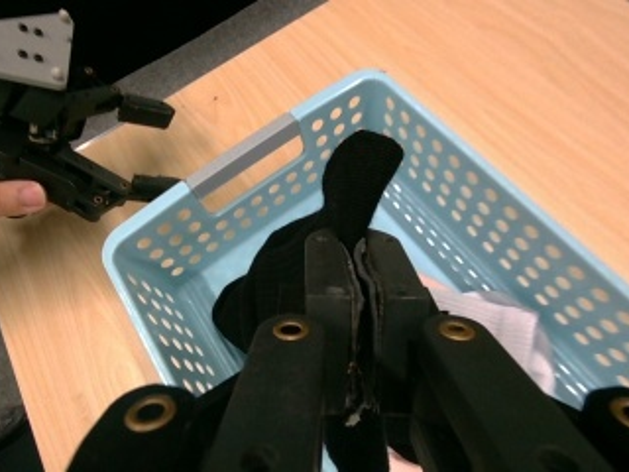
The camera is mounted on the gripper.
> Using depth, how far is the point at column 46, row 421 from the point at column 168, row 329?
13.3 cm
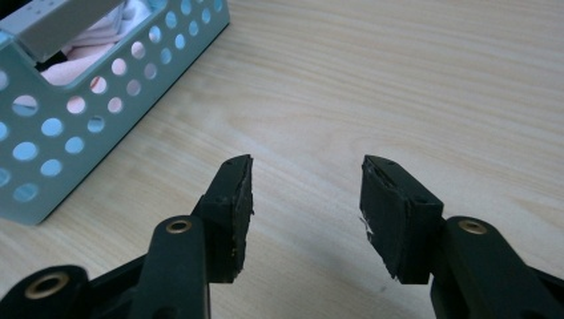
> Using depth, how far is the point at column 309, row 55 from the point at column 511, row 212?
14.9 cm
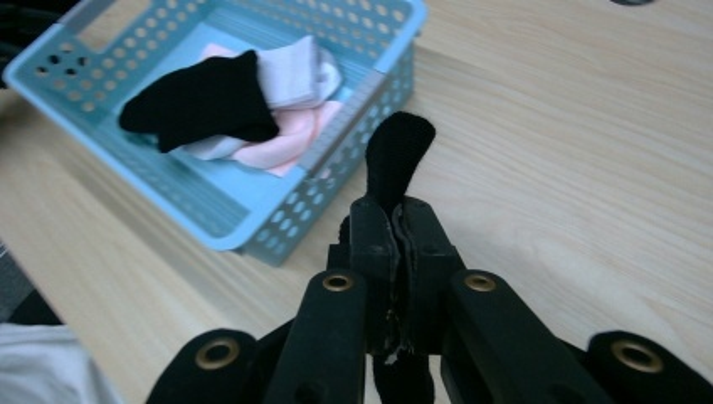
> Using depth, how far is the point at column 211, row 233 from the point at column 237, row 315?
8.2 cm
